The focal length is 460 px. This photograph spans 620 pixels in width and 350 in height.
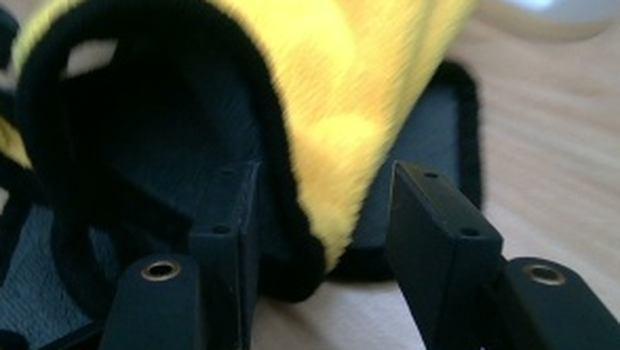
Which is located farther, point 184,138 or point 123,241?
point 184,138

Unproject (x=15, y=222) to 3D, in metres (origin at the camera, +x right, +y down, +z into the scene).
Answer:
(-0.101, 0.016, 0.152)

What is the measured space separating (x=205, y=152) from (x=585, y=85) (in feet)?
0.530

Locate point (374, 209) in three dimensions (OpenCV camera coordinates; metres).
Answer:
(0.022, 0.012, 0.161)

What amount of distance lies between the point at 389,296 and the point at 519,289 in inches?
3.27

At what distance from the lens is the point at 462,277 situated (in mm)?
71

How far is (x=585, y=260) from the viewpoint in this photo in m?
0.151

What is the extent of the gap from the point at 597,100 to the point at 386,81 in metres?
0.100

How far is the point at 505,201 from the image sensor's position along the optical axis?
16.4 centimetres

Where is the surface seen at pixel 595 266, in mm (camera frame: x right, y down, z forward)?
(91, 29, 150)

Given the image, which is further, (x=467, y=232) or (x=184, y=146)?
(x=184, y=146)

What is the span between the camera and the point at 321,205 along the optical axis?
14.0 cm

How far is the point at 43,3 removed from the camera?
0.761ft

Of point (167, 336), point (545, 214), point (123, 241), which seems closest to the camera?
point (167, 336)

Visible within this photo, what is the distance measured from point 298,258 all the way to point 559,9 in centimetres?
16.5

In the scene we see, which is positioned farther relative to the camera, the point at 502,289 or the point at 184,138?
the point at 184,138

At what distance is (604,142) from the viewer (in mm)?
181

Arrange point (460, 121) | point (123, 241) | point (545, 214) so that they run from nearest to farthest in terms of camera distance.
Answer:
point (123, 241), point (545, 214), point (460, 121)

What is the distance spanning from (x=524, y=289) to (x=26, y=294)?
4.92 inches

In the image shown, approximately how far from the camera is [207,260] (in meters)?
0.070

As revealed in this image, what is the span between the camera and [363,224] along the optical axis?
0.156 meters

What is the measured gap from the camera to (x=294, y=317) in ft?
0.455

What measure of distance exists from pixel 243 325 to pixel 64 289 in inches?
2.89
